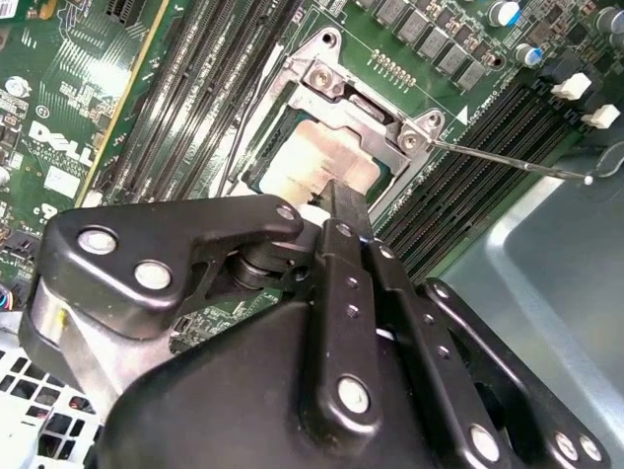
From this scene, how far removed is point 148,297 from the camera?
0.213 ft

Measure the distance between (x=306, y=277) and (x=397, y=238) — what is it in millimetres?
97

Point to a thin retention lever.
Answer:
[509, 162]

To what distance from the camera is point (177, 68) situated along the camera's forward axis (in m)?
0.149

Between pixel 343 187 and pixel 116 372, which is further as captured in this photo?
pixel 343 187

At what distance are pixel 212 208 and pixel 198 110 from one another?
78mm

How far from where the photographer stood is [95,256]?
0.066m

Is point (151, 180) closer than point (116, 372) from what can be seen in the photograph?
No

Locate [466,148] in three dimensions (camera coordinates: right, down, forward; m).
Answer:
(0.063, -0.035, 0.160)

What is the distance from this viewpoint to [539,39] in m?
0.151

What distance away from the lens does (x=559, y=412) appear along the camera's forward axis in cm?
9.0

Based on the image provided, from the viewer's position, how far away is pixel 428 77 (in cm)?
15.9

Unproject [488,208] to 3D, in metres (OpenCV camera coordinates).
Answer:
(0.085, -0.012, 0.189)

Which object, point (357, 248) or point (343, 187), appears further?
point (343, 187)

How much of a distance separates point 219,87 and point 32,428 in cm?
21.7

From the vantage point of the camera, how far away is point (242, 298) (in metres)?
0.110

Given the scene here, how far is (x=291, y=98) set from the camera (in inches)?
6.06

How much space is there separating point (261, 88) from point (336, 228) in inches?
2.81
